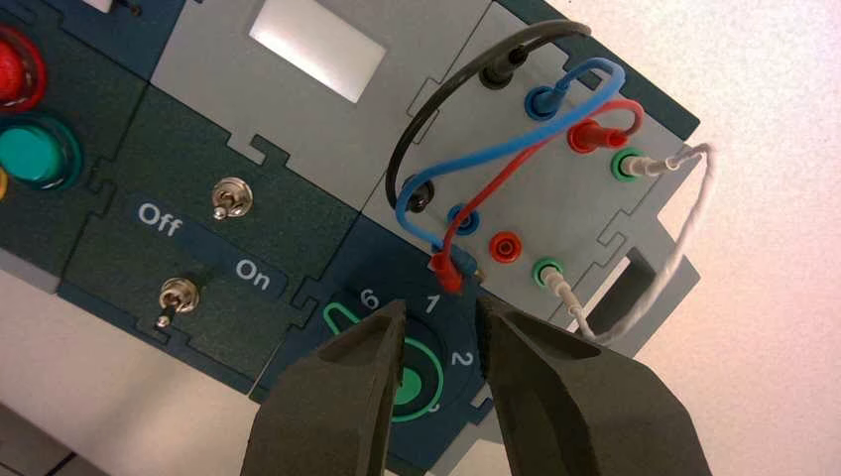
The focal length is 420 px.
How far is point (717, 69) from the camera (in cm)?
24.8
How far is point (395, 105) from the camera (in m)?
0.170
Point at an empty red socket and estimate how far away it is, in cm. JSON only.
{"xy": [507, 246], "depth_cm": 18.4}
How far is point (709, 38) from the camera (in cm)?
24.3
